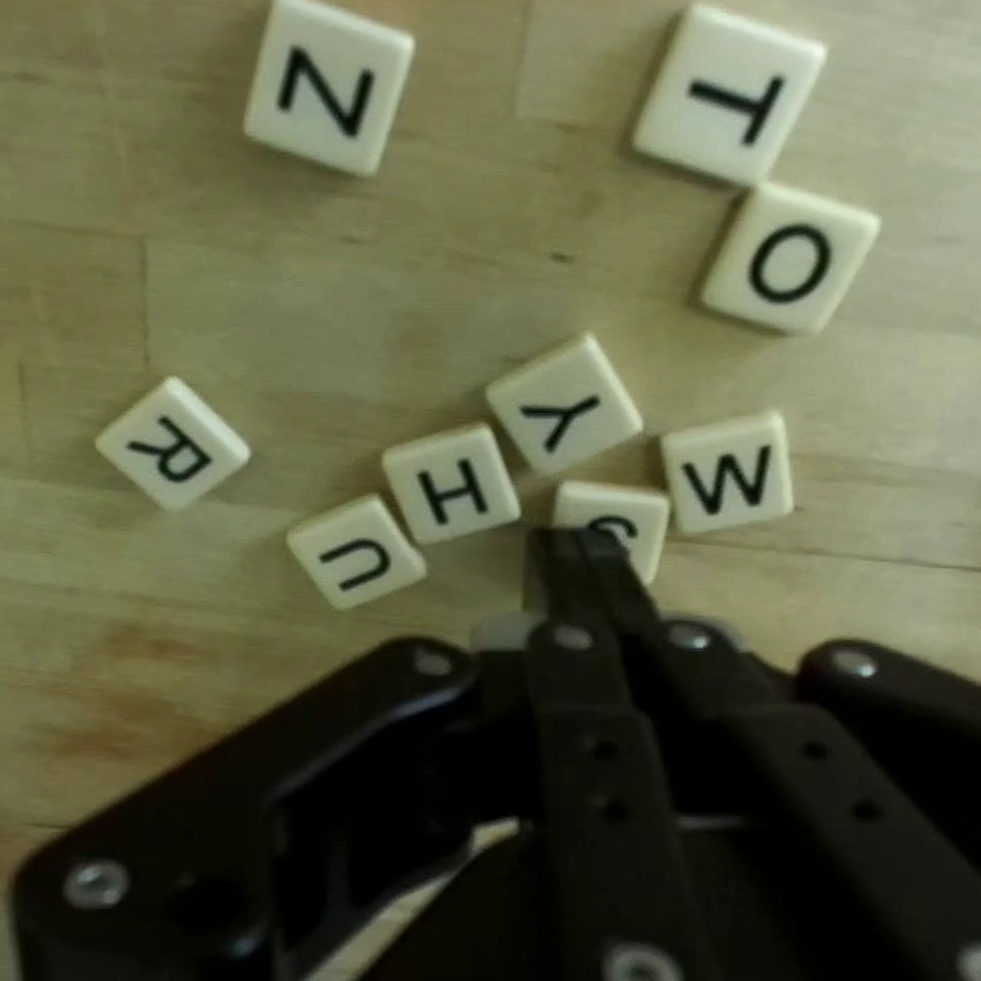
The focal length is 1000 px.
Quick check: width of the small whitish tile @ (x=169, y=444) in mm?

19 mm

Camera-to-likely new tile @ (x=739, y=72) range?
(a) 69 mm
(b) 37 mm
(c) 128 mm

(c)

